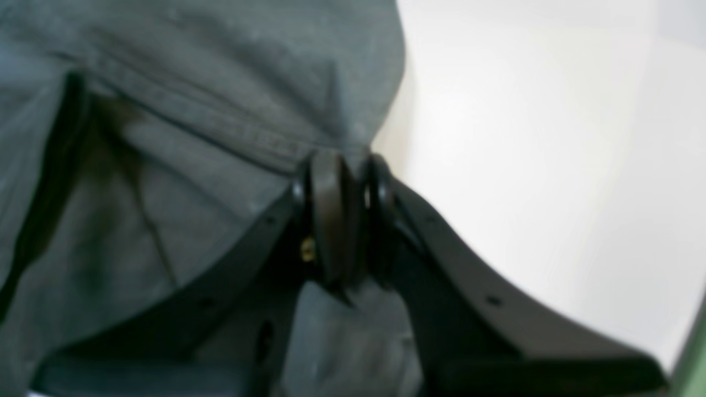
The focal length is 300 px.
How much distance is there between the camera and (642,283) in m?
0.15

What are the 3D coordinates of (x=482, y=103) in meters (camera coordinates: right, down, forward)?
(0.056, -0.042, 0.133)

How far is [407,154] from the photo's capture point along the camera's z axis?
0.13m

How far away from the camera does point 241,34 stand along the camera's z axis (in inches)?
4.58

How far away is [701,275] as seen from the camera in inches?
6.04

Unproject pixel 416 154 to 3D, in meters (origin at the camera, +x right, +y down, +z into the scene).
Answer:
(0.027, -0.019, 0.130)

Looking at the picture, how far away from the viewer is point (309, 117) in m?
0.12

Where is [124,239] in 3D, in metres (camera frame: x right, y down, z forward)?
(-0.094, 0.016, 0.122)

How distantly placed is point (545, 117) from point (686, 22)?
91 millimetres

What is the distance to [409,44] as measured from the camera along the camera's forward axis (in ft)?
0.42

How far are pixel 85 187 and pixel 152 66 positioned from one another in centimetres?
5.5

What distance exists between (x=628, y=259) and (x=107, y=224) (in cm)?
23.7

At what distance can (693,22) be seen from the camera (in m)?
0.14

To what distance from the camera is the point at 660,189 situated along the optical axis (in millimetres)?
147

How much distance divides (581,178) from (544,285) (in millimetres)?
53

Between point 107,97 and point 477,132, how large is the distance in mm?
152

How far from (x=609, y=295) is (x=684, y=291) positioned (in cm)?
4.6

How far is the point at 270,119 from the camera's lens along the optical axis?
0.12m
